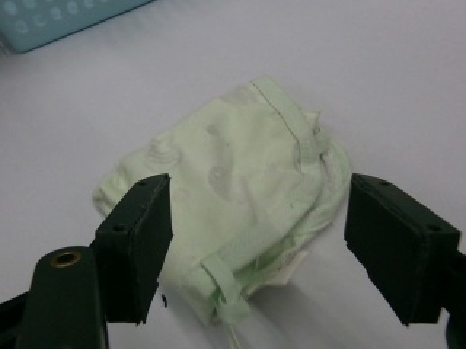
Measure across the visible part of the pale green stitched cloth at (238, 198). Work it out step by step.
Real size ≈ 10.0 cm
Endpoints: (177, 123), (293, 264)
Size in the image = √((293 - 177)² + (264 - 123)²) = 183 px
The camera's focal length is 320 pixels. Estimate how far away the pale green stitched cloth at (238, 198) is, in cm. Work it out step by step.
Distance from the camera = focal length · real size / size in the image = 320 · 10.0 / 183 = 17.5 cm
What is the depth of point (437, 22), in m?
0.279
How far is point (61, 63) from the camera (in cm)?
26.3
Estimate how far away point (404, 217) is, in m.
0.073
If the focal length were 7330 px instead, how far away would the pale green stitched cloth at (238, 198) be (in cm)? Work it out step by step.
Distance from the camera = focal length · real size / size in the image = 7330 · 10.0 / 183 = 400.5 cm
